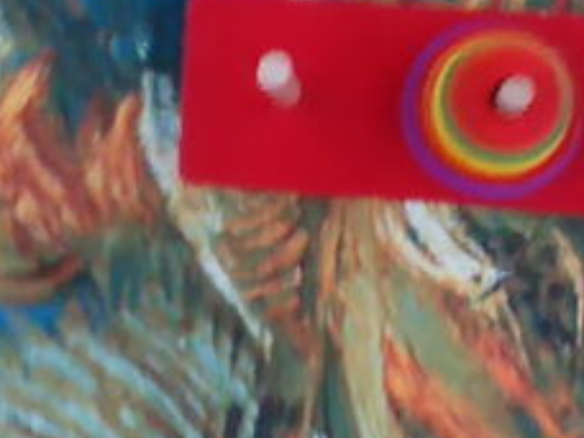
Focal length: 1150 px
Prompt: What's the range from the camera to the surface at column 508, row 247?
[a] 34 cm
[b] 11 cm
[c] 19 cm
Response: a

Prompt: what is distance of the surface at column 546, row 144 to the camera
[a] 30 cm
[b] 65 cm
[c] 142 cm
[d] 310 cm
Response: a

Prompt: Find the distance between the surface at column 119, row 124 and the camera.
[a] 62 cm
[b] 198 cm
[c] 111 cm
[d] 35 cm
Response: d

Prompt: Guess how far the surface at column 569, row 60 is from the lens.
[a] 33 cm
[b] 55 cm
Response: a

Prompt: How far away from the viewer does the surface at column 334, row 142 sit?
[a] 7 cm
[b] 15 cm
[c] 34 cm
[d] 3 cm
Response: c

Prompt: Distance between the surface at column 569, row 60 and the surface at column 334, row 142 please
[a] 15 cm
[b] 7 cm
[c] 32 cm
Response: b

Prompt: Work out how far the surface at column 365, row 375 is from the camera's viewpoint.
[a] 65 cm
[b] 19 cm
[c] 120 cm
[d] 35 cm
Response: d

